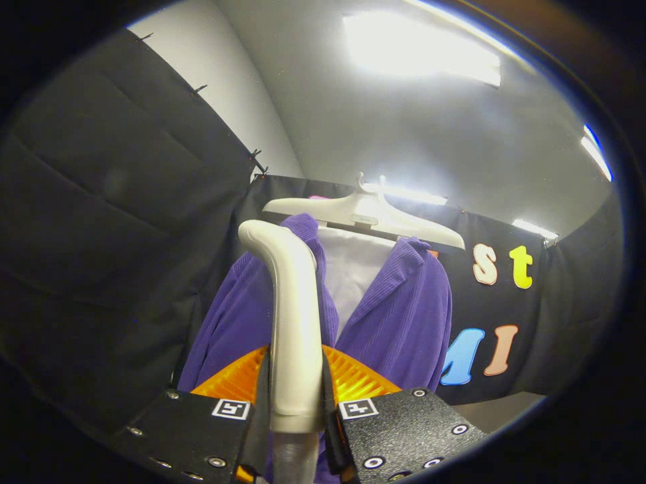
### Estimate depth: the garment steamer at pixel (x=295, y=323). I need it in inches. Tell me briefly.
About 4.7 inches.

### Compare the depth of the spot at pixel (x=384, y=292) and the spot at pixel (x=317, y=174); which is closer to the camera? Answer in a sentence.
The nearer one is the spot at pixel (x=384, y=292).

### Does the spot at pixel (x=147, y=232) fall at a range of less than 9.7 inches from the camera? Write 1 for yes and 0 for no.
0

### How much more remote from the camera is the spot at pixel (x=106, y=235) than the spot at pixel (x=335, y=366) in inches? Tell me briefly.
12.1 inches behind.

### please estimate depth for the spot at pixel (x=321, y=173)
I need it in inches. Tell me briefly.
About 157.3 inches.

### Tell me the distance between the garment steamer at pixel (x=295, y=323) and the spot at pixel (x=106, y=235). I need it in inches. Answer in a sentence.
They're about 26.9 inches apart.

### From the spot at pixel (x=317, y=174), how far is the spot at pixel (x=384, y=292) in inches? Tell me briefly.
Roughly 162.5 inches in a straight line.

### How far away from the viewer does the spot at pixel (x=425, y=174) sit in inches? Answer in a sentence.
I'd say 119.2 inches.

